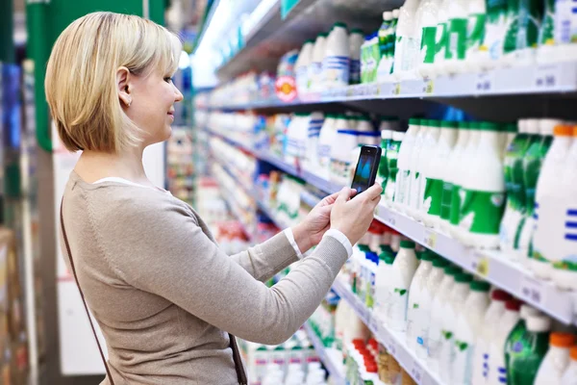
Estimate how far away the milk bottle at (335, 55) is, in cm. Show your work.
Endpoints: (338, 22), (334, 88)
True size ≈ 27.5 cm
Size in the image = √((338 − 334)² + (88 − 22)²) = 66 px
Focal length ≈ 650 px
Distance = focal length × true size ÷ size in the image = 650 × 27.5 ÷ 66 = 270.8 cm
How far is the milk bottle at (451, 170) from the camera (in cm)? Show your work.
Endpoints: (463, 121), (441, 228)
True size ≈ 25.0 cm
Size in the image = √((463 − 441)² + (228 − 121)²) = 109 px
Distance = focal length × true size ÷ size in the image = 650 × 25.0 ÷ 109 = 149.1 cm
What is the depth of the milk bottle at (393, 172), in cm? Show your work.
Endpoints: (397, 131), (386, 201)
True size ≈ 21.4 cm
Size in the image = √((397 − 386)² + (201 − 131)²) = 71 px
Distance = focal length × true size ÷ size in the image = 650 × 21.4 ÷ 71 = 195.9 cm
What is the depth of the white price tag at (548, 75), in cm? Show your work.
Endpoints: (546, 64), (546, 89)
True size ≈ 3.8 cm
Size in the image = 89 − 64 = 25 px
Distance = focal length × true size ÷ size in the image = 650 × 3.8 ÷ 25 = 98.8 cm
